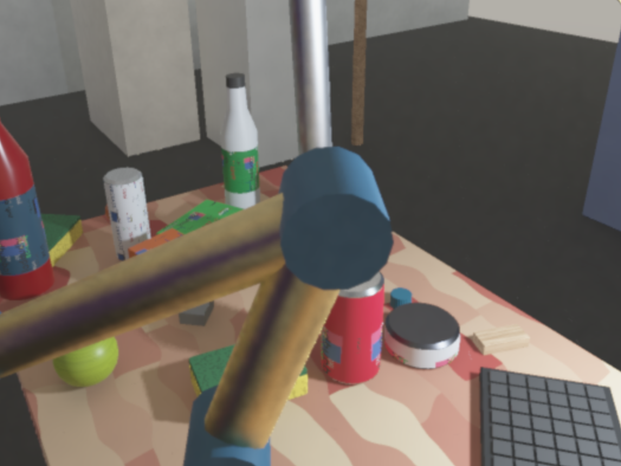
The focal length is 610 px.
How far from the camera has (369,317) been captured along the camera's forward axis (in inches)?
25.30

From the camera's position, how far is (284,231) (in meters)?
0.345

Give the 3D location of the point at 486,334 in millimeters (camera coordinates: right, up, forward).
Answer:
(205, -117, 739)

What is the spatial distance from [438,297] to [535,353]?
0.141 meters

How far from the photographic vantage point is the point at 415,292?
0.835 m

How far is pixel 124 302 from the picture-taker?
1.379ft

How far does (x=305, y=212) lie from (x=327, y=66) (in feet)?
1.229

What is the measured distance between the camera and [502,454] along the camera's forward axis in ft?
1.927

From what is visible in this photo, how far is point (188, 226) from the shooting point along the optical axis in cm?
95.1

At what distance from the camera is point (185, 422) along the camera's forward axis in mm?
639

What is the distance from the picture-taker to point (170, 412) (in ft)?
2.136

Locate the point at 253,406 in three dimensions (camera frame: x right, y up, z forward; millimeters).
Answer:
(-39, -117, 423)

